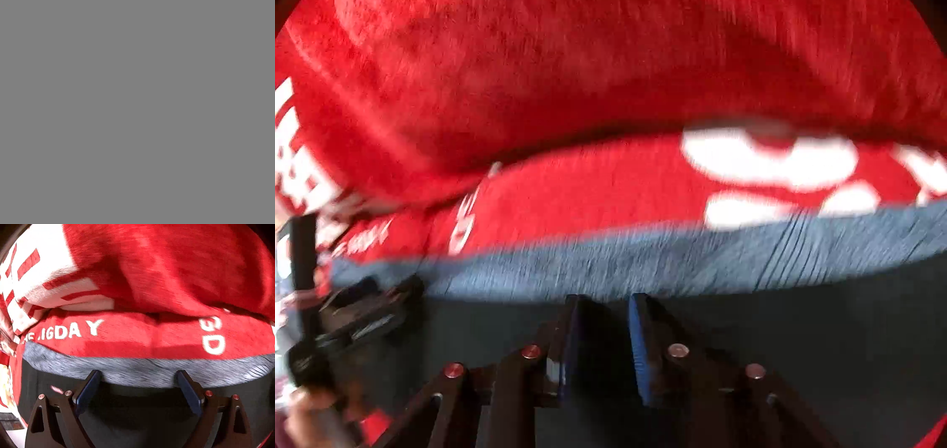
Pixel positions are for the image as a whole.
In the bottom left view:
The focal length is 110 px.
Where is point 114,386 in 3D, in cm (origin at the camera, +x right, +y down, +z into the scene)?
(-3.0, 5.7, 12.2)

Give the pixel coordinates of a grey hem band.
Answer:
(137, 368)

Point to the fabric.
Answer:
(34,276)

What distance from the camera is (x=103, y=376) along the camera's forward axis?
125 mm

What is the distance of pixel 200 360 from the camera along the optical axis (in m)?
0.112

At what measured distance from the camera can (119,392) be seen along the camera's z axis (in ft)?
0.387

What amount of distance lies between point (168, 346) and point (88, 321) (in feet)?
0.358

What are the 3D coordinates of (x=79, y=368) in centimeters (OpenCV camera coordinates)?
(-8.2, 3.8, 13.0)

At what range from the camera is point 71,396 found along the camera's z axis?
67 millimetres

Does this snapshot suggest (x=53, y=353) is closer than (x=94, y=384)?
No

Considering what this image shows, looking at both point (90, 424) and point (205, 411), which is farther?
point (90, 424)

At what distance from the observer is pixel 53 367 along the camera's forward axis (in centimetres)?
13.7

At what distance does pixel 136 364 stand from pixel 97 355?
51mm

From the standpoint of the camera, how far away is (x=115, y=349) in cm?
12.5

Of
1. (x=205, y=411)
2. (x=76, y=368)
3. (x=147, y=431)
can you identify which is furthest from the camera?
(x=76, y=368)

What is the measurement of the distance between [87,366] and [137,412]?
8.6 centimetres

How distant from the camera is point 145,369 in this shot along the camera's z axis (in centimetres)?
12.0

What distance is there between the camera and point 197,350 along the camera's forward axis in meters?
0.113

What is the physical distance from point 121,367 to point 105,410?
0.062 m
